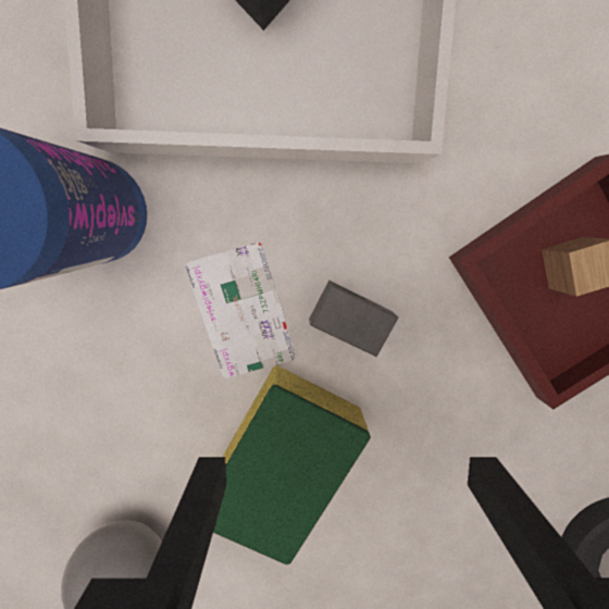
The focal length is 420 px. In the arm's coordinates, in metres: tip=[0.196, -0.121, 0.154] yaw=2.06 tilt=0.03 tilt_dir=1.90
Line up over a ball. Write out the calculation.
Ball: at (109, 557)
Where the gripper would land: (321, 351)
Error right in the image ~ -0.138 m
Error up in the image ~ -0.121 m
Image right, in the arm's axes = (cos(yaw), sin(yaw)) = (cos(2.06), sin(2.06)) = (-0.470, 0.883)
Image up, in the arm's axes = (-sin(yaw), cos(yaw)) = (-0.883, -0.470)
Move = error right * image right + error up * image up = -0.138 * (-0.470, 0.883) + (-0.121) * (-0.883, -0.470) = (0.172, -0.065) m
Goal = tip + move = (0.196, -0.121) + (0.172, -0.065) = (0.368, -0.186) m
Length of the move = sqrt(0.172**2 + (-0.065)**2) = 0.184 m
Lined up to begin with (within 0.02 m)? 0.184 >= 0.02, so no
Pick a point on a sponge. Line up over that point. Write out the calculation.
Sponge: at (287, 464)
Where the gripper would land: (321, 351)
Error right in the image ~ -0.024 m
Error up in the image ~ -0.062 m
Image right, in the arm's axes = (cos(yaw), sin(yaw)) = (cos(2.06), sin(2.06)) = (-0.470, 0.883)
Image up, in the arm's axes = (-sin(yaw), cos(yaw)) = (-0.883, -0.470)
Move = error right * image right + error up * image up = -0.024 * (-0.470, 0.883) + (-0.062) * (-0.883, -0.470) = (0.066, 0.008) m
Goal = tip + move = (0.196, -0.121) + (0.066, 0.008) = (0.262, -0.113) m
Length of the move = sqrt(0.066**2 + 0.008**2) = 0.066 m
Lined up to begin with (within 0.02 m)? 0.066 >= 0.02, so no
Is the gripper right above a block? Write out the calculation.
Block: at (352, 319)
Where the gripper would land: (321, 351)
Error right in the image ~ 0.019 m
Error up in the image ~ 0.029 m
Image right, in the arm's axes = (cos(yaw), sin(yaw)) = (cos(2.06), sin(2.06)) = (-0.470, 0.883)
Image up, in the arm's axes = (-sin(yaw), cos(yaw)) = (-0.883, -0.470)
Move = error right * image right + error up * image up = 0.019 * (-0.470, 0.883) + 0.029 * (-0.883, -0.470) = (-0.035, 0.003) m
Goal = tip + move = (0.196, -0.121) + (-0.035, 0.003) = (0.161, -0.118) m
Length of the move = sqrt((-0.035)**2 + 0.003**2) = 0.035 m
Lined up (within 0.02 m)? 0.035 >= 0.02, so no
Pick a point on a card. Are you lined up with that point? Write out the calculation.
Card: at (240, 310)
Where the gripper would land: (321, 351)
Error right in the image ~ -0.056 m
Error up in the image ~ 0.031 m
Image right, in the arm's axes = (cos(yaw), sin(yaw)) = (cos(2.06), sin(2.06)) = (-0.470, 0.883)
Image up, in the arm's axes = (-sin(yaw), cos(yaw)) = (-0.883, -0.470)
Move = error right * image right + error up * image up = -0.056 * (-0.470, 0.883) + 0.031 * (-0.883, -0.470) = (-0.001, -0.064) m
Goal = tip + move = (0.196, -0.121) + (-0.001, -0.064) = (0.195, -0.185) m
Length of the move = sqrt((-0.001)**2 + (-0.064)**2) = 0.064 m
Lined up (within 0.02 m)? 0.064 >= 0.02, so no
